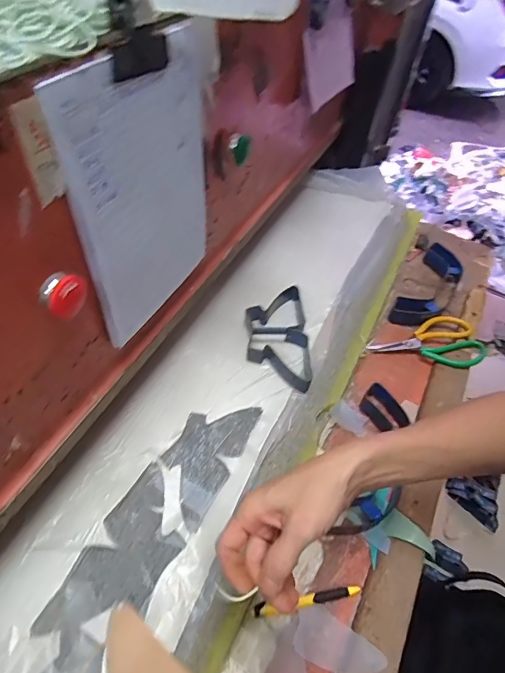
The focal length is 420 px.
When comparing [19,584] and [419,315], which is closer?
[19,584]

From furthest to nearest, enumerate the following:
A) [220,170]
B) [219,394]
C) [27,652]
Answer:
[219,394] → [220,170] → [27,652]

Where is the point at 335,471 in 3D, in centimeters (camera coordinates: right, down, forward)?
(7.1, 11.6, 35.8)

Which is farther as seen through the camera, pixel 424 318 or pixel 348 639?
pixel 424 318

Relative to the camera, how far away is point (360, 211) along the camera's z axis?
964 mm

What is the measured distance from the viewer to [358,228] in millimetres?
965

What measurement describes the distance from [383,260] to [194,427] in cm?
61.5

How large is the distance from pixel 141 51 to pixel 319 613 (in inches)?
22.93

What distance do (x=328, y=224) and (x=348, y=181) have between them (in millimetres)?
103

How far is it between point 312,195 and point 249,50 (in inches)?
19.89

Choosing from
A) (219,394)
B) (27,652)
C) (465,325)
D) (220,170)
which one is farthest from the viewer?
(465,325)

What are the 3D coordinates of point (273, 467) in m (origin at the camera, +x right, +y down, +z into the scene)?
(0.028, 0.174, 0.554)

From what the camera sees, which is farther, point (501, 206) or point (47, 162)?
point (501, 206)

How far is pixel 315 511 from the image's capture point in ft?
1.110

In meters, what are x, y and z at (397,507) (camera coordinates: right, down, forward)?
(0.187, 0.221, 0.542)

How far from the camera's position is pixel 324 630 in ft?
1.514

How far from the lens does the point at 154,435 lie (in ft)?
1.836

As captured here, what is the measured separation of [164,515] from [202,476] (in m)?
0.067

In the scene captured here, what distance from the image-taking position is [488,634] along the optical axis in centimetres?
38.6

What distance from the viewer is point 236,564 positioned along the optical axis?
0.347 m

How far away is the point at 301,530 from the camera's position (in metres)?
0.328

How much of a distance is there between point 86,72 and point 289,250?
0.713 m

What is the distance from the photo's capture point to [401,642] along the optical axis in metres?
0.437
